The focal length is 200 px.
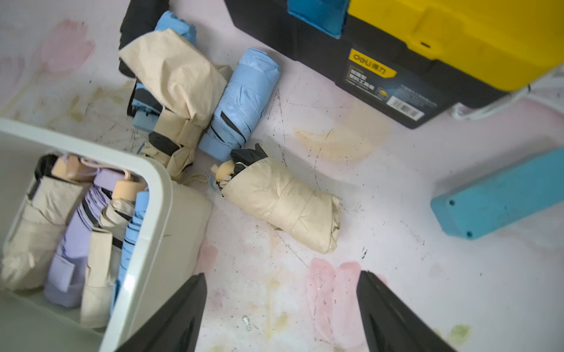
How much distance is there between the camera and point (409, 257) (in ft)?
0.836

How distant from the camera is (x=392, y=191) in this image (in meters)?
0.270

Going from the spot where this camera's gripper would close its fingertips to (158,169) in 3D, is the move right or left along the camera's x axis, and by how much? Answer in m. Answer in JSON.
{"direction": "left", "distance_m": 0.095}

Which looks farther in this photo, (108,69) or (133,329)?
(108,69)

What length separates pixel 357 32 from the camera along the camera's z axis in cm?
18.6

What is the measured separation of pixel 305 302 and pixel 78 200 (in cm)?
32.7

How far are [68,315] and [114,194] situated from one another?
0.153m

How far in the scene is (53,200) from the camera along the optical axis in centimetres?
25.5

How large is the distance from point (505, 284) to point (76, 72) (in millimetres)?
719

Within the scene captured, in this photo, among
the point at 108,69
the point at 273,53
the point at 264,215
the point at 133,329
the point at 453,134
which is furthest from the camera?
the point at 108,69

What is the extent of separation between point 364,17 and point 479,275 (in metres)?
0.309

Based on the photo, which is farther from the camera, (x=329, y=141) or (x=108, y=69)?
(x=108, y=69)

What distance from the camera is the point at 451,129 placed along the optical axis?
0.275 meters

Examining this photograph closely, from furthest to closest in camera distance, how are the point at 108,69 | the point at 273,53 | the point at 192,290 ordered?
the point at 108,69, the point at 273,53, the point at 192,290

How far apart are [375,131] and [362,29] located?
0.462 ft

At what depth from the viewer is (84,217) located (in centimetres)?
25.0

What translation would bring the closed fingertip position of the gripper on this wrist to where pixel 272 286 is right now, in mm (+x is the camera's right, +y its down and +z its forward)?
(-9, 93, 170)

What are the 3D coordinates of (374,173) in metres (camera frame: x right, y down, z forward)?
(0.133, 0.001, 0.277)

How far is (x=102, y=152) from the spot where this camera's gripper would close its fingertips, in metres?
0.174

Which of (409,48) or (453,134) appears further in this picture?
(453,134)

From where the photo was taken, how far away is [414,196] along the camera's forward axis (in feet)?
0.874

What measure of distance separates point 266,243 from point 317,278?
0.263ft

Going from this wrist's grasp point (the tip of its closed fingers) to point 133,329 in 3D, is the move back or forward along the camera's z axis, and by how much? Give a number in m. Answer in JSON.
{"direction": "forward", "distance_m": 0.053}

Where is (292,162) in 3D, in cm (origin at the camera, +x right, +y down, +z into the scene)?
(1.9, -1.4, 29.2)

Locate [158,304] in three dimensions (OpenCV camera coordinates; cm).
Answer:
(-12.3, 12.5, 20.0)

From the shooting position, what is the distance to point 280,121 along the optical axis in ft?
0.995

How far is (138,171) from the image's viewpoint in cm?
15.4
